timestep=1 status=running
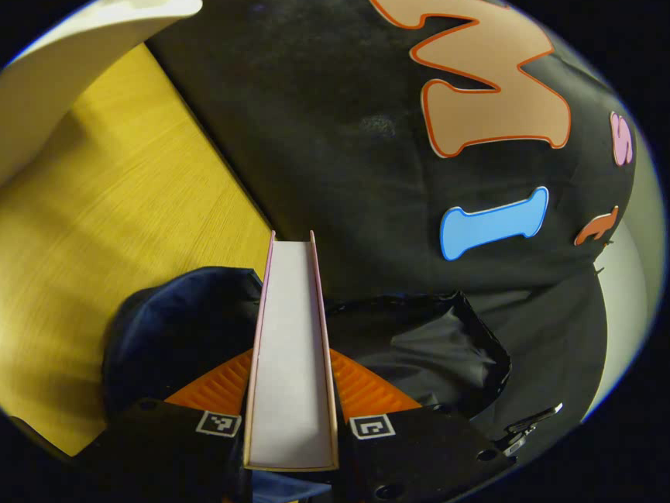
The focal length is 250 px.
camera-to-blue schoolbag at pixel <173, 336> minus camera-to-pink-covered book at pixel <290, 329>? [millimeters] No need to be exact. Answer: 43 mm
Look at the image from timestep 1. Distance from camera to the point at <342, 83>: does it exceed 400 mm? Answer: no
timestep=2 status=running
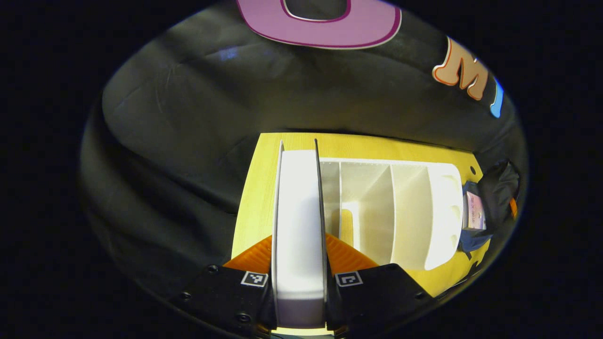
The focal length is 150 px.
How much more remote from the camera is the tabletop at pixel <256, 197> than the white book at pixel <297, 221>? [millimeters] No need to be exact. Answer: 205 mm
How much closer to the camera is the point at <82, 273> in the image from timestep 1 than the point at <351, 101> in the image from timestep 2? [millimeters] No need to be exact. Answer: 154 mm
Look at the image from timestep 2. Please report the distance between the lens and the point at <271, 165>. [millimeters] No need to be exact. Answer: 358 mm
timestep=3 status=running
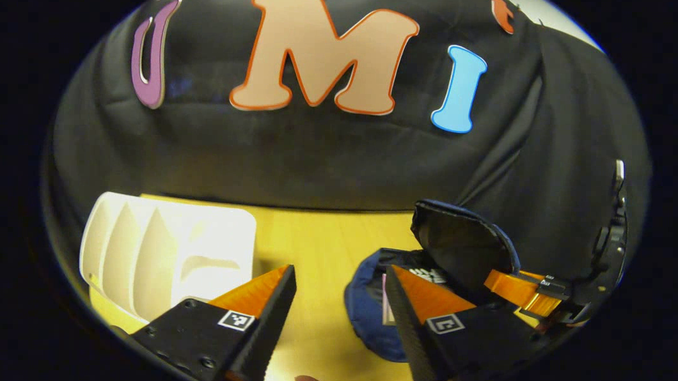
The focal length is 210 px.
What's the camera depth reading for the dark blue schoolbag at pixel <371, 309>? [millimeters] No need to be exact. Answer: 294 mm
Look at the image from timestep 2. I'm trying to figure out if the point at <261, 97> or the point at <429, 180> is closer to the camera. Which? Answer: the point at <429, 180>
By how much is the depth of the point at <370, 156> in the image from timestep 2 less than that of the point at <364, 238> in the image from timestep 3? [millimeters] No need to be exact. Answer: 125 mm
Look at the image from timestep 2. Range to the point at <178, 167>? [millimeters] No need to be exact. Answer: 322 mm
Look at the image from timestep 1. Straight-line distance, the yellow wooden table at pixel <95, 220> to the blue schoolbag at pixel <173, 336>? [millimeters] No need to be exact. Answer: 141 mm
